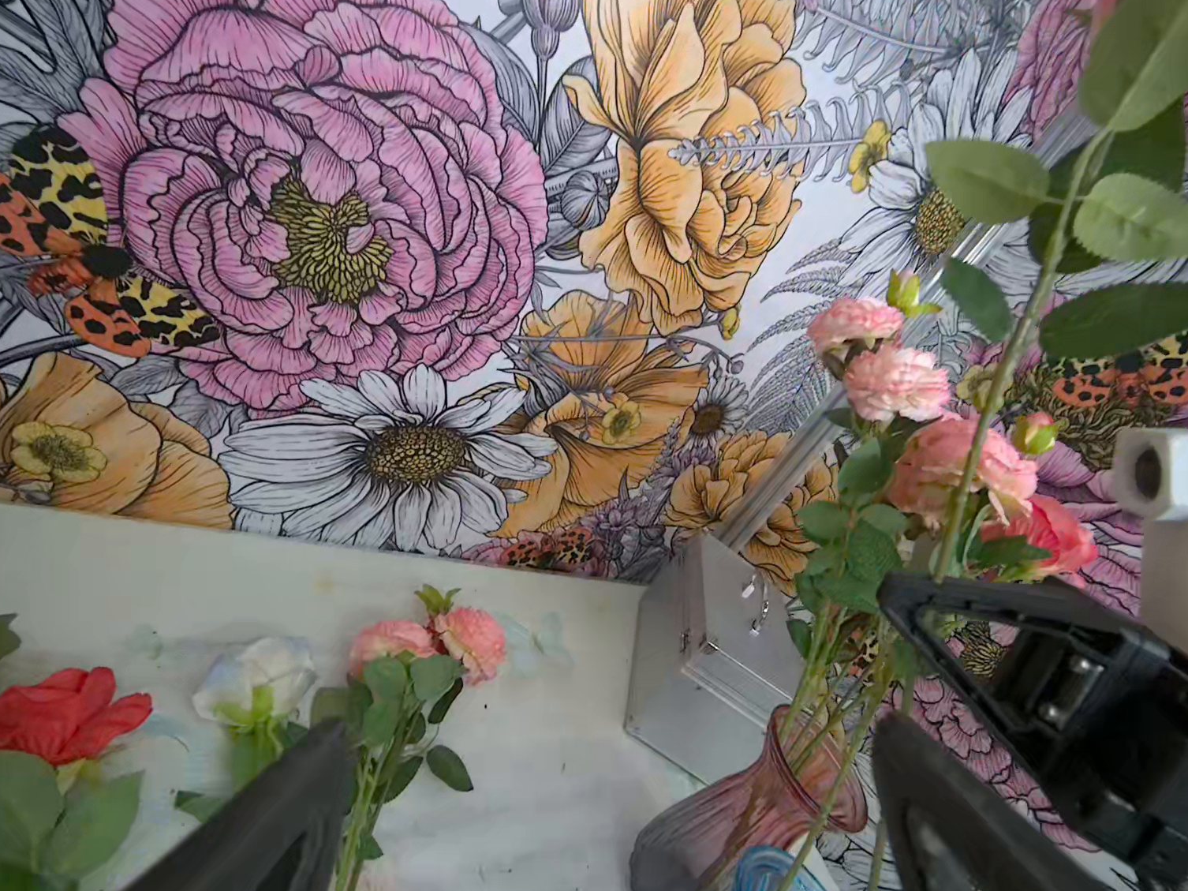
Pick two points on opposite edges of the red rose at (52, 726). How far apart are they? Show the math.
Real span ≈ 4.8 cm
Edge pixels: (42, 681), (61, 764)
Span in pixels = √((61 − 42)² + (764 − 681)²) = 85 px
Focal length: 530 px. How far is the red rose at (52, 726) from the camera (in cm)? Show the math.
Distance = focal length × real span / span in pixels = 530 × 4.8 / 85 = 29.9 cm
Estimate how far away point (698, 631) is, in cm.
62.1
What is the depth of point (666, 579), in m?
0.809
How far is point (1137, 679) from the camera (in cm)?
19.5
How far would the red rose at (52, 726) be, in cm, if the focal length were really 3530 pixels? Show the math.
Distance = focal length × real span / span in pixels = 3530 × 4.8 / 85 = 199.3 cm
